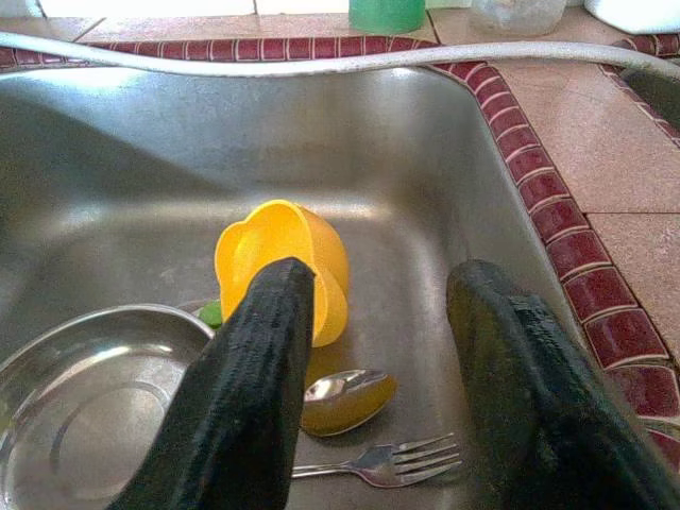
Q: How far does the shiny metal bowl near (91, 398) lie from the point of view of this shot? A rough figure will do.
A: It's 29 centimeters away.
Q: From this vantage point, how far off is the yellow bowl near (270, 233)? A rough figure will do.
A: Its depth is about 32 centimeters.
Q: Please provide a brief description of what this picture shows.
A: Two dark gripper fingers extend over a metal sink holding a yellow plastic container, a metal bowl, a spoon and a fork.
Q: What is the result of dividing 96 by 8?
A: The result is 12.
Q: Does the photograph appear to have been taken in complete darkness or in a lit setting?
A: In a lit setting.
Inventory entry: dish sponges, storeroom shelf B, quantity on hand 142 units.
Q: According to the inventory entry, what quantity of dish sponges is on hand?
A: The quantity of dish sponges on hand is 142 units.
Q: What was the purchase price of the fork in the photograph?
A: The photograph cannot show that.
